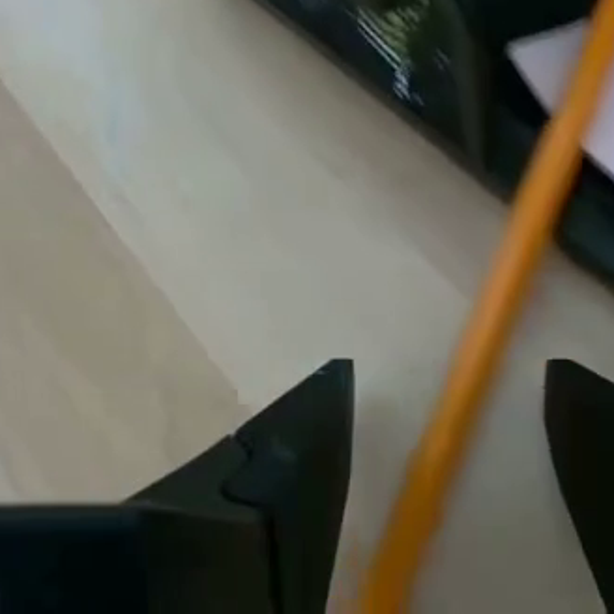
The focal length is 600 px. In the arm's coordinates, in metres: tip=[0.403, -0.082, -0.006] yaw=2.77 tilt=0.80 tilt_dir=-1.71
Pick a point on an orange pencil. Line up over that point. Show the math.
Orange pencil: at (510, 268)
Going straight down, the gripper lands at: (448, 381)
Error right in the image ~ 0.013 m
Error up in the image ~ 0.020 m
Image right, in the arm's axes = (cos(yaw), sin(yaw)) = (cos(2.77), sin(2.77)) = (-0.932, 0.363)
Image up, in the arm's axes = (-sin(yaw), cos(yaw)) = (-0.363, -0.932)
Move = error right * image right + error up * image up = 0.013 * (-0.932, 0.363) + 0.020 * (-0.363, -0.932) = (-0.019, -0.014) m
Target = tip + move = (0.403, -0.082) + (-0.019, -0.014) = (0.384, -0.096) m
Length of the move = sqrt((-0.019)**2 + (-0.014)**2) = 0.024 m
Lined up before moving (within 0.02 m)? 0.024 >= 0.02, so no
